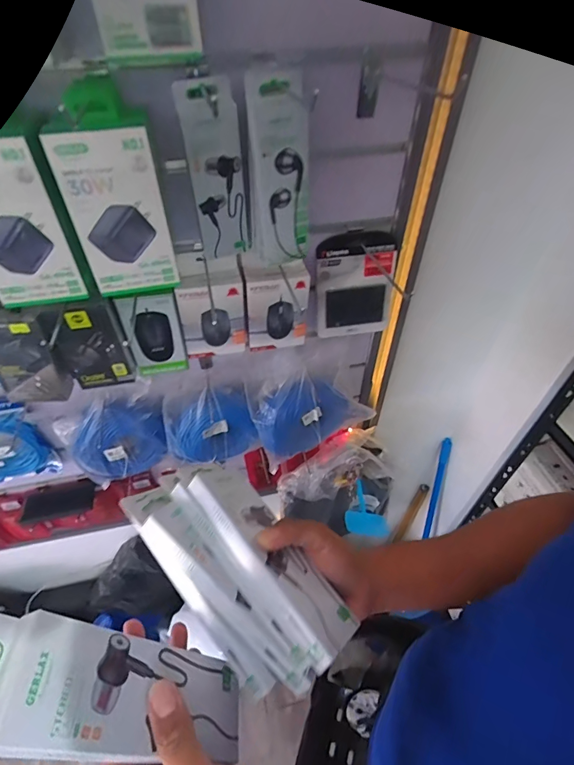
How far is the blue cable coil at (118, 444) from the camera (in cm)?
73.9
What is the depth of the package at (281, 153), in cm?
45.2
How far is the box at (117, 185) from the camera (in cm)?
40.6
